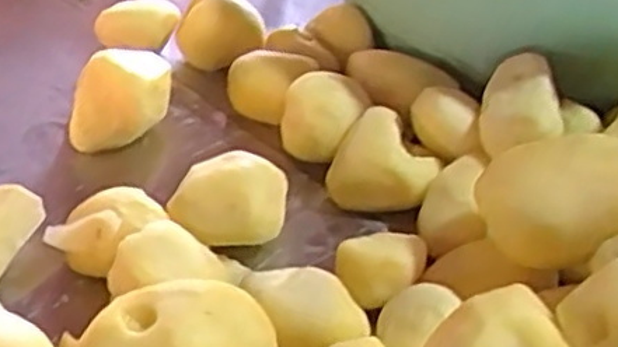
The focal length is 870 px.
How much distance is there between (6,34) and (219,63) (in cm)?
19.0

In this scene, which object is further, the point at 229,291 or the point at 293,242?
the point at 293,242

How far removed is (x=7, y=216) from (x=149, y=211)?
0.295ft

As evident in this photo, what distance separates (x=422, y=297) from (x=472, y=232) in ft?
0.211

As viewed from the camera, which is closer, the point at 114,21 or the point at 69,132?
the point at 69,132

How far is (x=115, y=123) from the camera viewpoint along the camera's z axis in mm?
589

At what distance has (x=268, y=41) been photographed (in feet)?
2.287

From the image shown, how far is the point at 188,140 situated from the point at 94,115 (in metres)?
0.079

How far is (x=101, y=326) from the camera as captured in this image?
0.424m

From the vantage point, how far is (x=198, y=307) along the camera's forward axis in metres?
0.436

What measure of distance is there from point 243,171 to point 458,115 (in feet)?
0.502

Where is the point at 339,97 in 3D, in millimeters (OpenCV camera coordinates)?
(21, -53, 617)

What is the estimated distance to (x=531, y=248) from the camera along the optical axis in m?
0.503

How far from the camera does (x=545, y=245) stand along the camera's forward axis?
495 millimetres

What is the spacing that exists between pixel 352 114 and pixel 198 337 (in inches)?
9.31

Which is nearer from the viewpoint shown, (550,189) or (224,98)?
(550,189)

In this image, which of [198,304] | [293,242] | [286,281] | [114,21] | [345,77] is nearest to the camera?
[198,304]

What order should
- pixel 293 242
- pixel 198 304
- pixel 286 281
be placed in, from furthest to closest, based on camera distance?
pixel 293 242
pixel 286 281
pixel 198 304

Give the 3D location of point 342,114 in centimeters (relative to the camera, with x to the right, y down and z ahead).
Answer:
(2.3, -4.1, 61.0)

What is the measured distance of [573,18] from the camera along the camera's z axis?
0.615m

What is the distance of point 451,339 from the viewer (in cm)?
40.7

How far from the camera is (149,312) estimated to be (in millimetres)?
435

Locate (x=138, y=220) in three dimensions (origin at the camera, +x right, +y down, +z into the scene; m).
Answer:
(-0.102, 0.028, 0.510)
